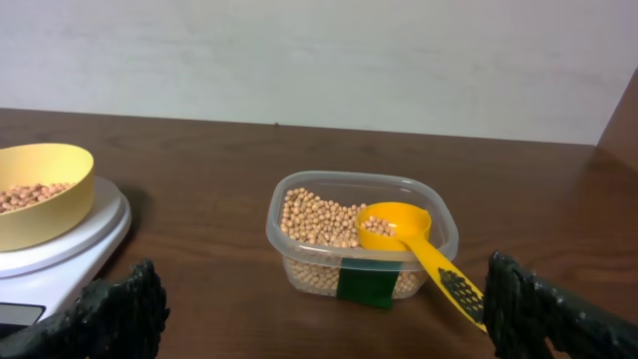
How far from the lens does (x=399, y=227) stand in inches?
11.72

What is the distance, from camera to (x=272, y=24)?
52.4 centimetres

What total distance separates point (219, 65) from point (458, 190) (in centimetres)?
43.6

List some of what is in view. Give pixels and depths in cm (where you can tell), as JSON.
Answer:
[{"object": "scoop", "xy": [400, 228]}, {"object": "scale", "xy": [95, 234], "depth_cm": 29.1}, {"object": "container", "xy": [298, 253], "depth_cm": 24.1}, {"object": "bowl", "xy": [40, 215], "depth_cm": 24.9}]

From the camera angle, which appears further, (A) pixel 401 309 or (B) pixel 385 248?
(A) pixel 401 309

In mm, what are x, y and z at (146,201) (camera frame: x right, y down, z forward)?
(-207, 29, 392)

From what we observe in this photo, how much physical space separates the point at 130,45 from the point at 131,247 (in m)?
0.384

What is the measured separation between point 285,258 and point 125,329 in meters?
0.193

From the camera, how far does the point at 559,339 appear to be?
6.1 centimetres

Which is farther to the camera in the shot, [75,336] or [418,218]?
[418,218]

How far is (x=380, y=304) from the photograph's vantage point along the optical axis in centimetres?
28.2

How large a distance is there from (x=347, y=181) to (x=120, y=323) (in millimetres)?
266

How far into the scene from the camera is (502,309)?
0.080 metres

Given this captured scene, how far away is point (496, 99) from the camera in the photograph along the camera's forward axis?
1.942ft

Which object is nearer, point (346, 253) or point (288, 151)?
point (346, 253)

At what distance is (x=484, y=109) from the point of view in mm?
602

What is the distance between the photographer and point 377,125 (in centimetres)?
61.6

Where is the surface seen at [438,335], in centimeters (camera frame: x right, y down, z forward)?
(10.1, 13.0, 26.5)
